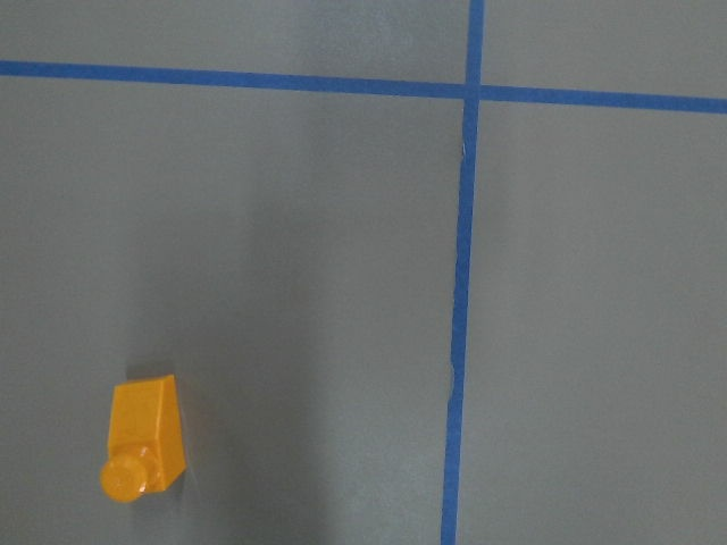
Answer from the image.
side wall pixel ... not in view
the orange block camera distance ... 31cm
